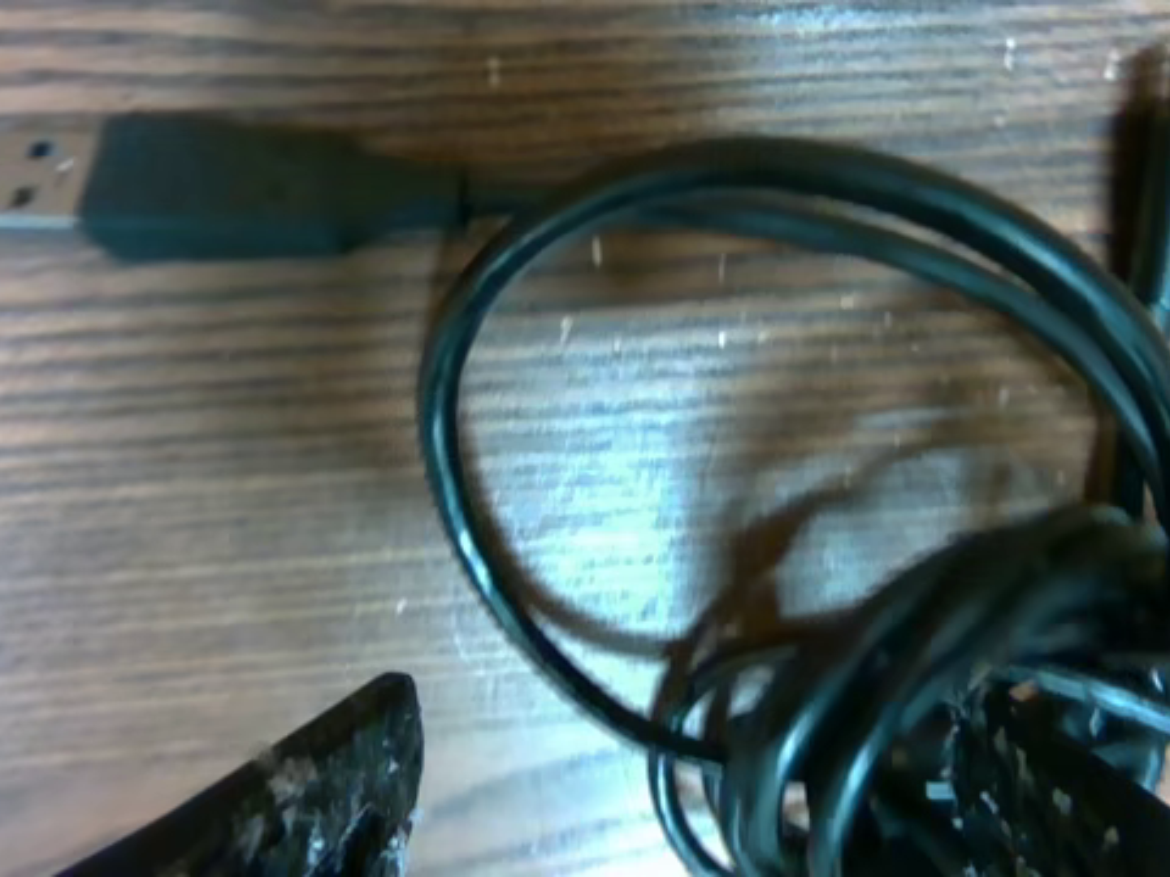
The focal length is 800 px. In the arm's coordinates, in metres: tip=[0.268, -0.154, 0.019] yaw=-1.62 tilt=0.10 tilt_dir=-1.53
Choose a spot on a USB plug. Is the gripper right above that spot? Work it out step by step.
USB plug: pixel (28, 174)
Where the gripper would land: (675, 578)
Gap right in the image ≈ -0.073 m
Gap up in the image ≈ 0.059 m
Image right, in the arm's axes = (cos(yaw), sin(yaw)) = (cos(-1.62), sin(-1.62)) = (-0.049, -0.999)
Image up, in the arm's axes = (-sin(yaw), cos(yaw)) = (0.999, -0.049)
Move = gap right × image right + gap up × image up = -0.073 × (-0.049, -0.999) + 0.059 × (0.999, -0.049) = (0.063, 0.070) m
Goal = tip + move = (0.268, -0.154) + (0.063, 0.070) = (0.331, -0.084) m
Distance to move = √(0.063² + 0.070²) = 0.094 m
Lined up (within 0.02 m)? 0.094 ≥ 0.02, so no
